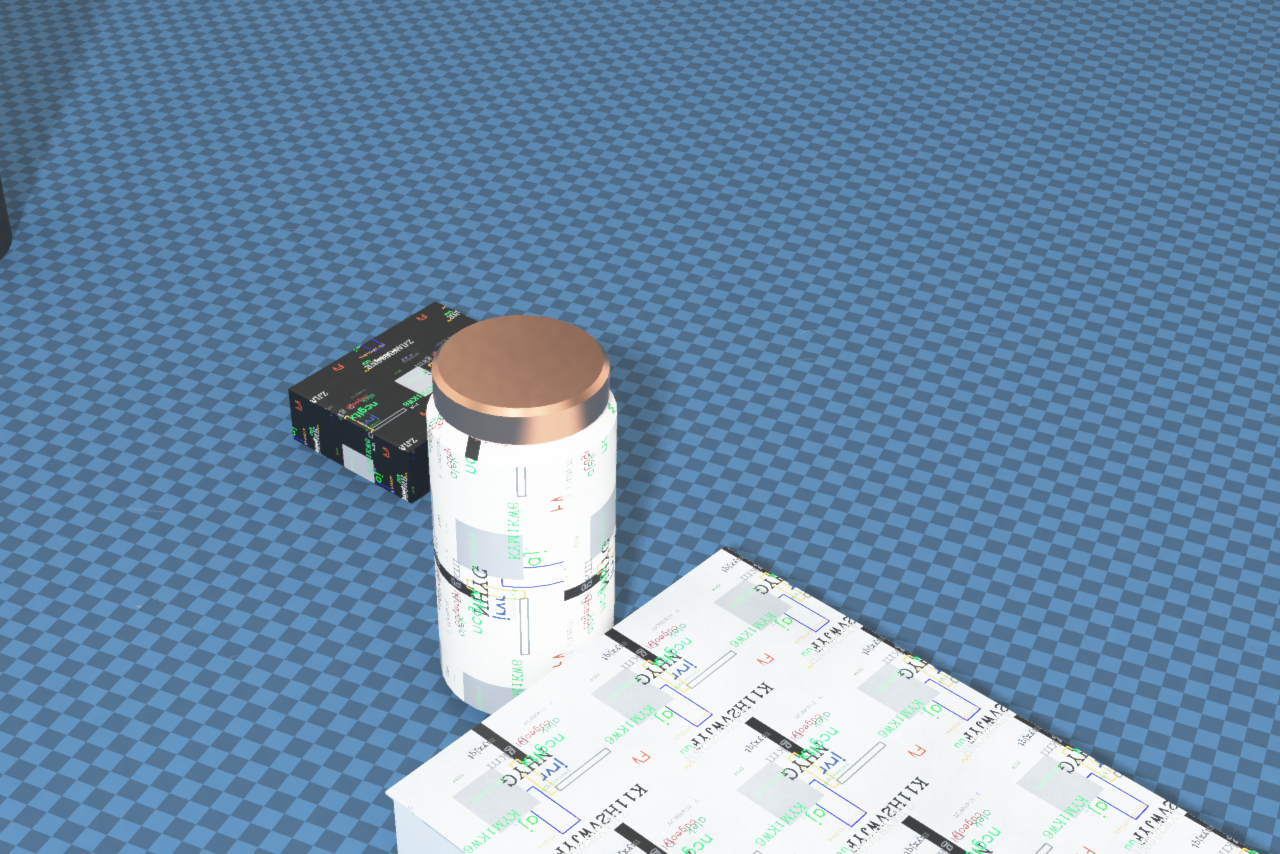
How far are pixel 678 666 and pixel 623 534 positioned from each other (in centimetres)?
12.0

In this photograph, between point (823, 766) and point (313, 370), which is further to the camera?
point (313, 370)

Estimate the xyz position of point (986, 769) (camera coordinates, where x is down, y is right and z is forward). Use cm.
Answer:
(11.2, 11.4, 63.0)

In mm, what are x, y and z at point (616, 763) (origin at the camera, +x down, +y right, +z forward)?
(110, -8, 629)

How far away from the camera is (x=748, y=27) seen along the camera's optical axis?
1.18m

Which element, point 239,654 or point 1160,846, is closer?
point 1160,846

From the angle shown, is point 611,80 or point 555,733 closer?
point 555,733

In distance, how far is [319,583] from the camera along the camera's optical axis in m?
0.75

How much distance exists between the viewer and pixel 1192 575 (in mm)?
764

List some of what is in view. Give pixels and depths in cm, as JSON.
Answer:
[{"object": "jar", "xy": [520, 502], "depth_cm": 62.6}]

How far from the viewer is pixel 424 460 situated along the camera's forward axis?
78.6 cm

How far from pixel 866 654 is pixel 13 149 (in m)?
0.60

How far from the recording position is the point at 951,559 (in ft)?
2.52

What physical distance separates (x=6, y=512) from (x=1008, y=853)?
16.82 inches

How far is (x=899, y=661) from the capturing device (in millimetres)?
671

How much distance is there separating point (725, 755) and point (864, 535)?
17.3cm

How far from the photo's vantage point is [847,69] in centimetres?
113.1

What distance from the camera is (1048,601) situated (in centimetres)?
75.0
